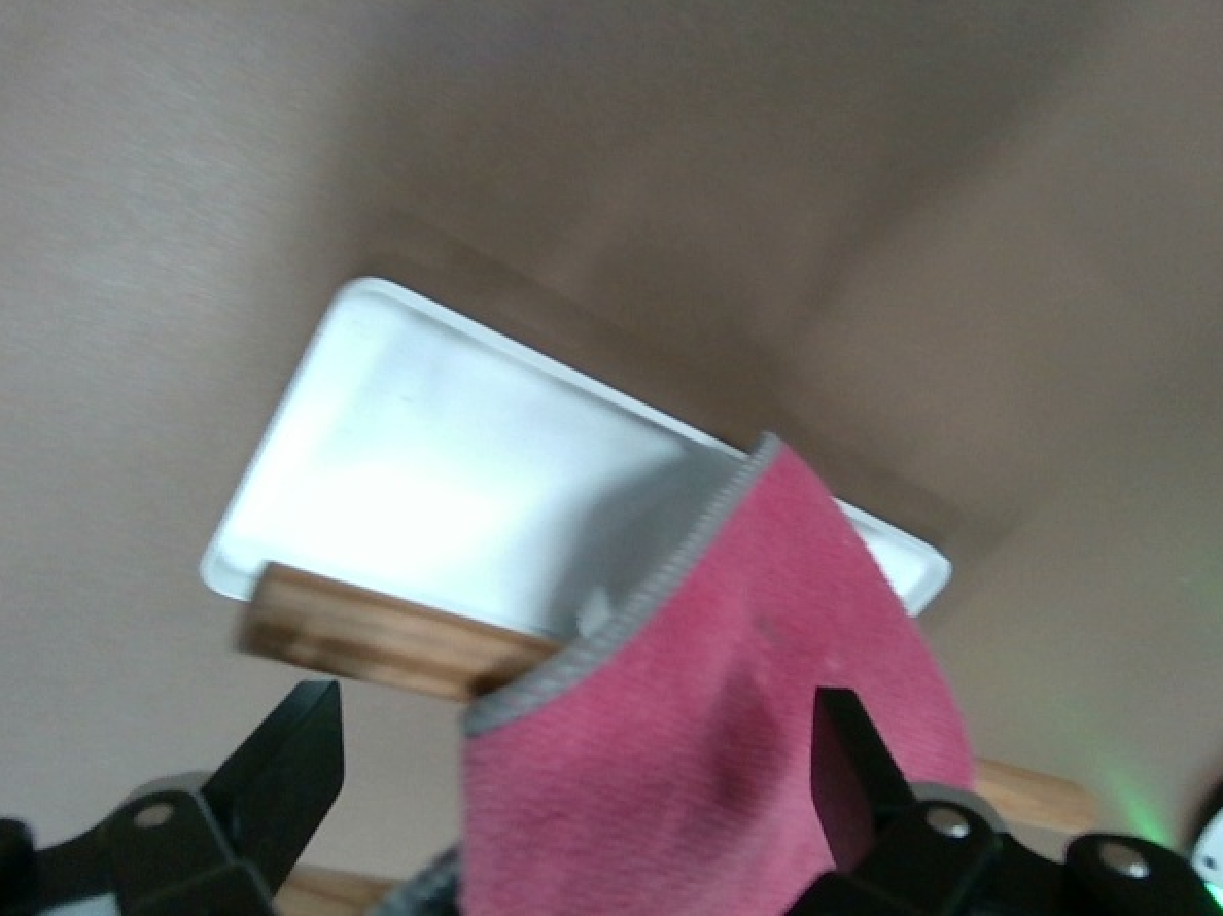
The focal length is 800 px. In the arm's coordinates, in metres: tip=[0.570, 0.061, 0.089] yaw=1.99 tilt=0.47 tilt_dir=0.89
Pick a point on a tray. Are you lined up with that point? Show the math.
Tray: at (441, 486)
Going straight down, the gripper lands at: (580, 732)
Offset right in the picture ≈ -0.024 m
Offset up in the picture ≈ 0.007 m
Picture right, in the arm's axes = (cos(yaw), sin(yaw)) = (cos(1.99), sin(1.99)) = (-0.407, 0.913)
Picture up, in the arm's axes = (-sin(yaw), cos(yaw)) = (-0.913, -0.407)
Move = offset right · picture right + offset up · picture up = -0.024 · (-0.407, 0.913) + 0.007 · (-0.913, -0.407) = (0.003, -0.025) m
Target = tip + move = (0.570, 0.061) + (0.003, -0.025) = (0.573, 0.036) m
Distance to move = √(0.003² + (-0.025)²) = 0.025 m
Lined up (within 0.02 m)? 0.025 ≥ 0.02, so no
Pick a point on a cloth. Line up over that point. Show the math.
Cloth: at (727, 711)
Going straight down, the gripper lands at: (580, 732)
Offset right in the picture ≈ 0.029 m
Offset up in the picture ≈ 0.008 m
Picture right, in the arm's axes = (cos(yaw), sin(yaw)) = (cos(1.99), sin(1.99)) = (-0.407, 0.913)
Picture up, in the arm's axes = (-sin(yaw), cos(yaw)) = (-0.913, -0.407)
Move = offset right · picture right + offset up · picture up = 0.029 · (-0.407, 0.913) + 0.008 · (-0.913, -0.407) = (-0.019, 0.023) m
Target = tip + move = (0.570, 0.061) + (-0.019, 0.023) = (0.551, 0.084) m
Distance to move = √((-0.019)² + 0.023²) = 0.030 m
Lined up before the move (within 0.02 m)? 0.030 ≥ 0.02, so no
